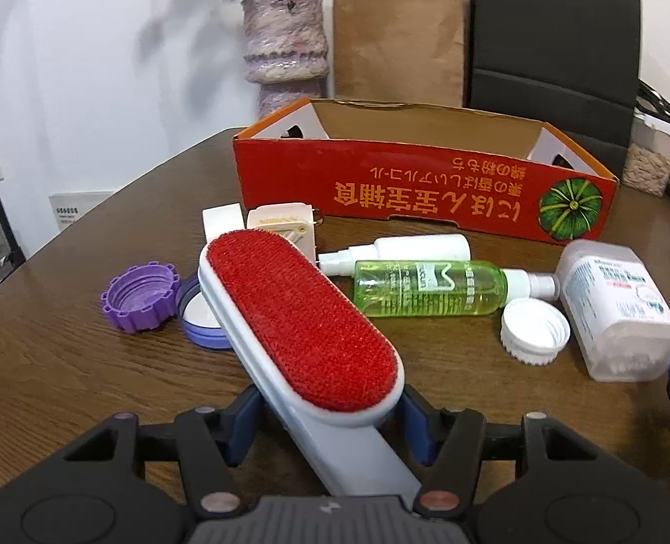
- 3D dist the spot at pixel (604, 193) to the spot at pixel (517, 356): 17.9 cm
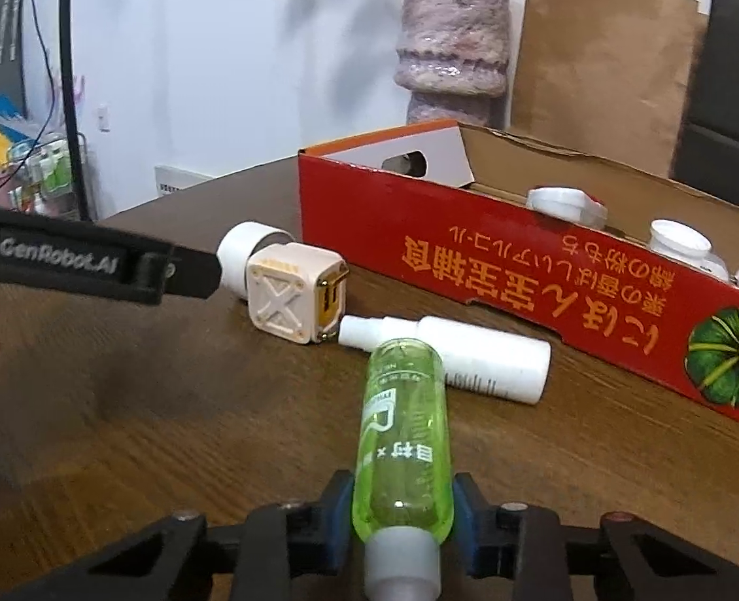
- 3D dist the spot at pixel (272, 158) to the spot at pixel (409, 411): 86.3 cm
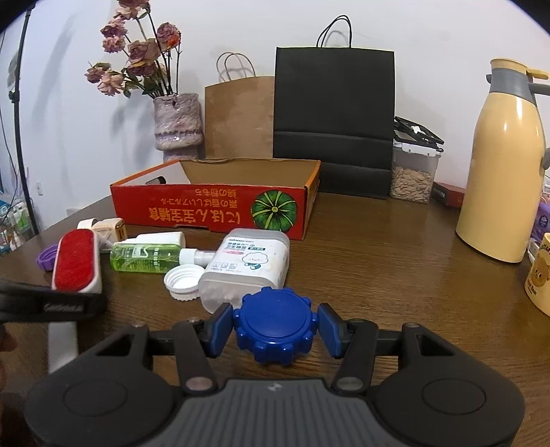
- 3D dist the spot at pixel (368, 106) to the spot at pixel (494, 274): 38.6 cm
